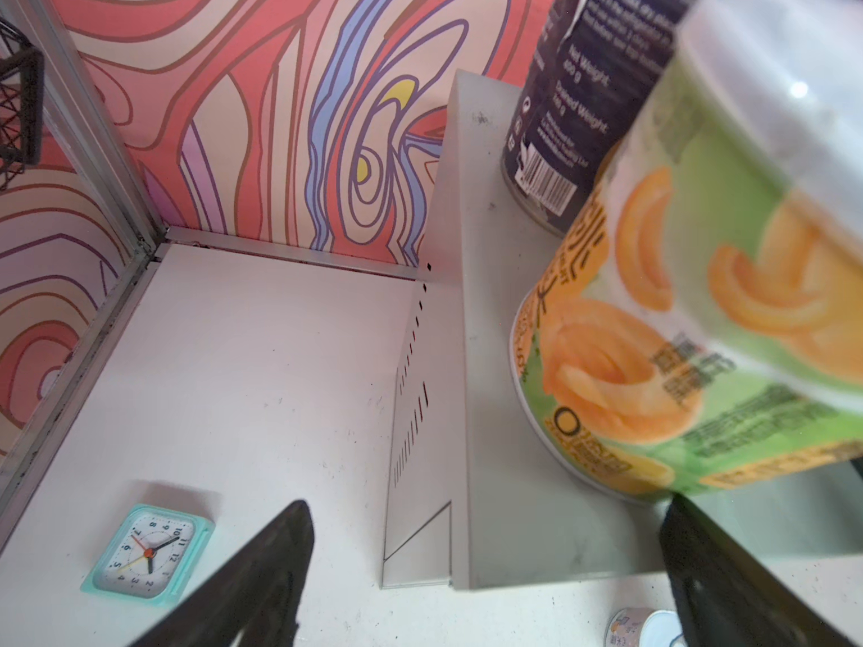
Tell me the distance from the camera to the teal clock. Answer in cm. Answer in JSON.
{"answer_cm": 30.2}

is the teal clock thinner than 10 centimetres across
Answer in JSON.
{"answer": true}

